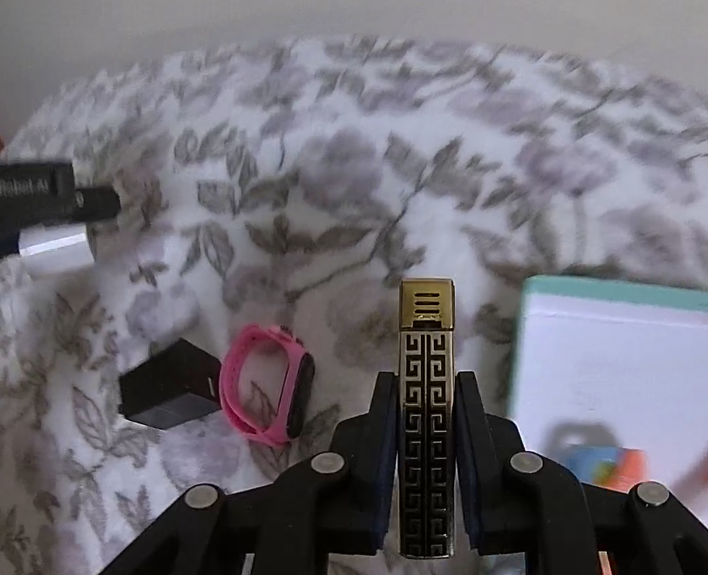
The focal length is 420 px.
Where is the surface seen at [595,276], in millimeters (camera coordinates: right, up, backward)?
(135, 6, -204)

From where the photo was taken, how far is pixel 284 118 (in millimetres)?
327

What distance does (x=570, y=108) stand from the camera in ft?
0.876

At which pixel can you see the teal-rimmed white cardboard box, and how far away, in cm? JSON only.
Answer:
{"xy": [669, 302], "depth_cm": 16.7}

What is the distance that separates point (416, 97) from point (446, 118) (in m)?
0.037

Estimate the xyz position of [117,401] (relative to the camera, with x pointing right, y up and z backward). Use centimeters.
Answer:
(-16.0, -7.5, -23.7)

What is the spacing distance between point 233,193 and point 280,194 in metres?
0.041

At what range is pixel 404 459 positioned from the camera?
10.3cm

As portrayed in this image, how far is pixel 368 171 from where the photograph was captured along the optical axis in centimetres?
27.3

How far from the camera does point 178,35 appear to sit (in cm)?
45.5

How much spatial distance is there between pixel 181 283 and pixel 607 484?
0.892ft

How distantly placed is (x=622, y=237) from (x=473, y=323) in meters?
0.109

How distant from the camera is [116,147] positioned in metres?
0.383

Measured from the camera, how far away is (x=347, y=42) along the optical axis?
0.371 meters

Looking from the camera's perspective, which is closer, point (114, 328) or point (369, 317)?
point (369, 317)

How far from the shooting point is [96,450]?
0.733 ft

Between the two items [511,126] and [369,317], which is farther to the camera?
[511,126]

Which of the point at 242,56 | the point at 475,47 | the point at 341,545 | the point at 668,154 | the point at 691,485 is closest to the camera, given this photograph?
the point at 341,545
